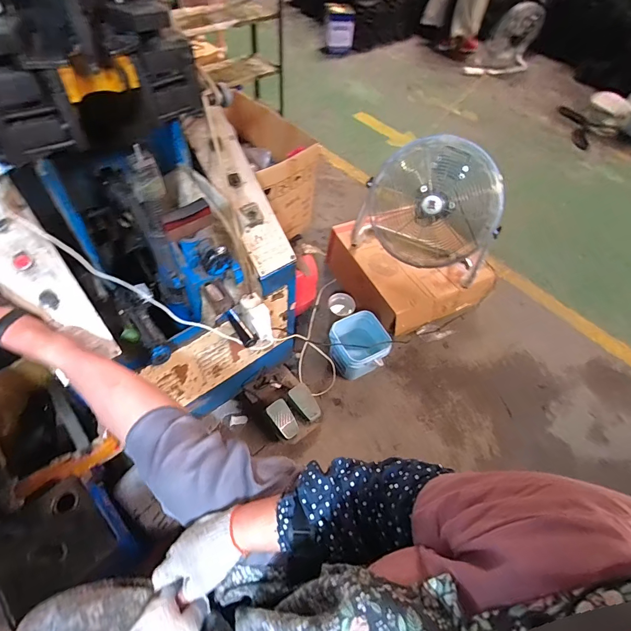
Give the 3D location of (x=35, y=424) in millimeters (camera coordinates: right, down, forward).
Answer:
(-822, 320, 1065)

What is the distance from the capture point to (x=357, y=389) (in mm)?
1544

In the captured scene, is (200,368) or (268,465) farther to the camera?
(200,368)

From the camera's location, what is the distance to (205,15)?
1588 mm

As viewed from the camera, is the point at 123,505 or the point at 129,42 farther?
the point at 123,505

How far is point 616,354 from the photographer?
1.839 meters

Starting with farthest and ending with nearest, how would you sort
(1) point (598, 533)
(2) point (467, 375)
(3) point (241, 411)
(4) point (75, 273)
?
(2) point (467, 375) > (3) point (241, 411) > (4) point (75, 273) > (1) point (598, 533)

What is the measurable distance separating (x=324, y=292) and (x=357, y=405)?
0.596 metres

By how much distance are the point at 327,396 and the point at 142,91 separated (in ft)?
3.967

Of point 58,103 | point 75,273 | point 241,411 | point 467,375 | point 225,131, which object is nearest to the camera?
point 58,103

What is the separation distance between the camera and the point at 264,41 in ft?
6.056

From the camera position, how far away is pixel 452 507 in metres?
0.294

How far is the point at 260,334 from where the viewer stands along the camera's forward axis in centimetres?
97.4

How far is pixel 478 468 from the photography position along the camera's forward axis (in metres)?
1.438

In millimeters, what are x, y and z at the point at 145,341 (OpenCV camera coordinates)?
(-422, 66, 904)

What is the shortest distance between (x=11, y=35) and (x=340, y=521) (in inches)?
32.23

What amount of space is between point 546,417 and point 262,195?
60.58 inches

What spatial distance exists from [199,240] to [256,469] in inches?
15.49

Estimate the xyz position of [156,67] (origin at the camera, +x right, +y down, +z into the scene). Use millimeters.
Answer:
(-289, -451, 658)

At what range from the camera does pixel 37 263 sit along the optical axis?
0.784m

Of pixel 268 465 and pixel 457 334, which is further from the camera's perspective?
pixel 457 334

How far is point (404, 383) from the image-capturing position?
5.302ft

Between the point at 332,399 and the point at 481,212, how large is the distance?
97.7 centimetres
